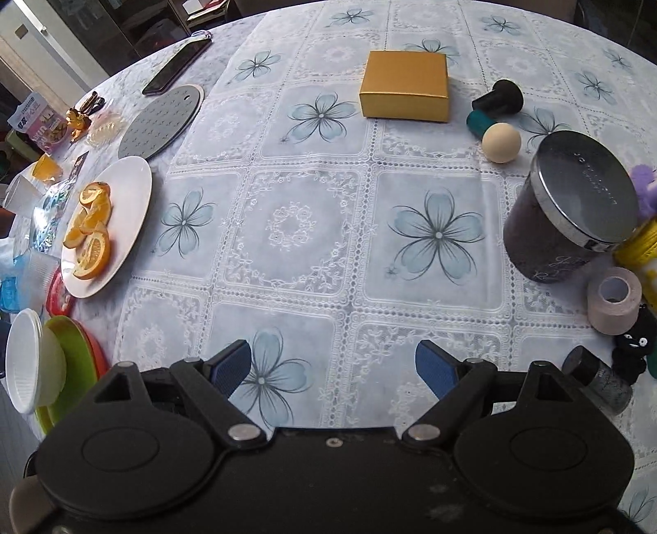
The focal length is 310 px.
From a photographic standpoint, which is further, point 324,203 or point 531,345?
point 324,203

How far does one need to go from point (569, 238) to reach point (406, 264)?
0.420 feet

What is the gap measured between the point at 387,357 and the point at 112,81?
951 mm

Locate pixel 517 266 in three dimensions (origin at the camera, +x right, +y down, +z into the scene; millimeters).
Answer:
(145, -4, 215)

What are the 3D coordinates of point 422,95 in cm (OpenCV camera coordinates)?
(8.2, -16.6, 24.7)

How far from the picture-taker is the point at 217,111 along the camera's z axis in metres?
0.355

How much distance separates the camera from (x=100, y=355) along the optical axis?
0.263m

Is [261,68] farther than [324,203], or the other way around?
[261,68]

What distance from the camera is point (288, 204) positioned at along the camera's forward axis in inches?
10.96

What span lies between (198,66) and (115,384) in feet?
1.862

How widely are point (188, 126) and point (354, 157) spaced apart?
25.7cm

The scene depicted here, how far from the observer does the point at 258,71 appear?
0.369 metres

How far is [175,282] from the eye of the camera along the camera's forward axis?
279mm

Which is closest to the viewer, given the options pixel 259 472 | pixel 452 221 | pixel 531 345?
pixel 259 472

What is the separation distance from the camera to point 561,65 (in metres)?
0.277

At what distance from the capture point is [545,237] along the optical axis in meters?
0.158

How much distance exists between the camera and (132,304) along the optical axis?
284 mm

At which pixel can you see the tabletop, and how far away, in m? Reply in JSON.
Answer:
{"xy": [296, 222], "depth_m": 0.270}
